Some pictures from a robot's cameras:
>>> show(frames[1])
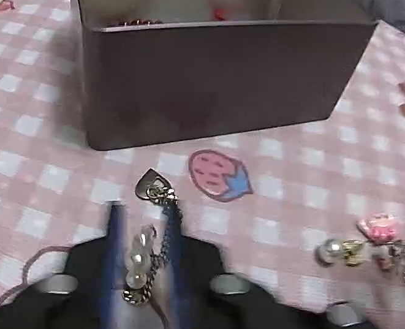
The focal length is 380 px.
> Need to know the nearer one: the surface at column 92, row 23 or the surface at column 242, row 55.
the surface at column 242, row 55
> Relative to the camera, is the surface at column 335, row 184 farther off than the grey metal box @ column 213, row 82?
yes
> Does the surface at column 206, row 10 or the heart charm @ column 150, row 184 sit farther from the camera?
the surface at column 206, row 10
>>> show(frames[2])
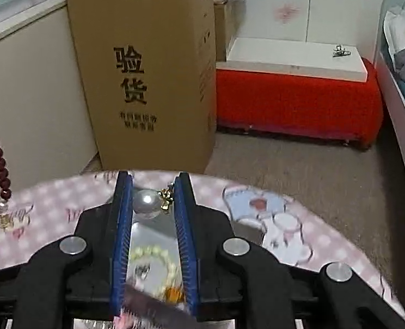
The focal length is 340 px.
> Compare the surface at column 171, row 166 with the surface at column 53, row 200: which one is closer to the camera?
the surface at column 53, row 200
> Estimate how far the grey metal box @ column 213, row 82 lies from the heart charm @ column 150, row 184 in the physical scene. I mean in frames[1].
about 5.3 centimetres
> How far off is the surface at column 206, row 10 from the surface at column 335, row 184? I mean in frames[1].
about 13.9 centimetres
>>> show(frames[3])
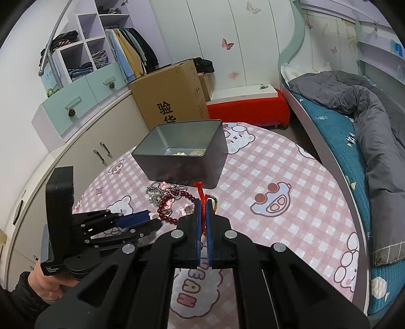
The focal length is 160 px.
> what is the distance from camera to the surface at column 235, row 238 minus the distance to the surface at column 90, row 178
about -63.6 centimetres
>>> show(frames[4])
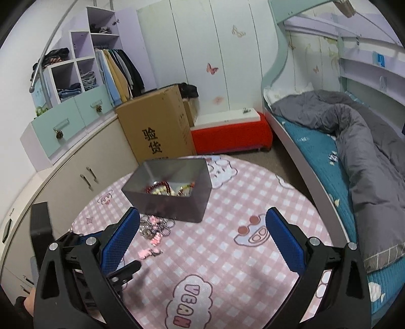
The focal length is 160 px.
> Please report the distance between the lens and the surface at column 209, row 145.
about 153.1 centimetres
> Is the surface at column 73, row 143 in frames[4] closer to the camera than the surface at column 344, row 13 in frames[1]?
no
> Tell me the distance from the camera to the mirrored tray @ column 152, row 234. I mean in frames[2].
about 35.6 centimetres
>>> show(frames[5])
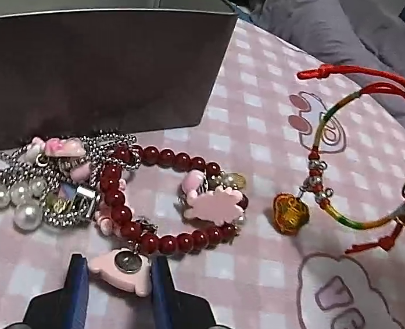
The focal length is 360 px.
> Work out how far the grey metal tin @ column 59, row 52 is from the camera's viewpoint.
about 12.6 centimetres
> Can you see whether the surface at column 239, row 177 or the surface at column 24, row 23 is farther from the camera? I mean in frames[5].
the surface at column 239, row 177
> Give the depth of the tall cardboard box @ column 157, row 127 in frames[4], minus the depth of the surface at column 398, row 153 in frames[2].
-41.5 centimetres
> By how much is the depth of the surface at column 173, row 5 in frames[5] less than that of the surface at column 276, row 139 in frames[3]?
7.4 centimetres
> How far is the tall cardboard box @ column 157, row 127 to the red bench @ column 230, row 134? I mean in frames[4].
about 69.8 centimetres
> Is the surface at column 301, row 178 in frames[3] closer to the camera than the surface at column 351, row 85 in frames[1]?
yes
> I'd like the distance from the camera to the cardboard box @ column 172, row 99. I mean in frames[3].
about 102.0 centimetres
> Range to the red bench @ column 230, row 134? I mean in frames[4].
about 144.3 centimetres
